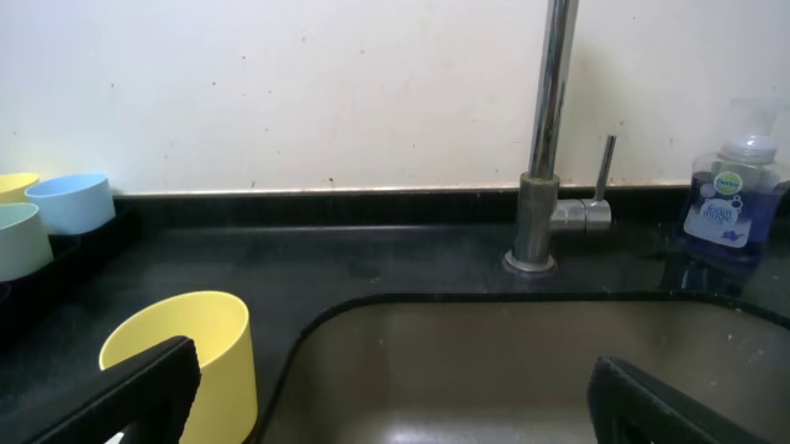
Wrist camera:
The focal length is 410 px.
If the photo were cut along a vertical line running between the yellow cup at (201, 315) and the chrome faucet, which piece would hold the yellow cup, the left or right one?
(A) left
(B) right
=> A
Turn this picture upside down. Is the chrome faucet then on the left or right of the yellow cup?
(A) left
(B) right
=> A
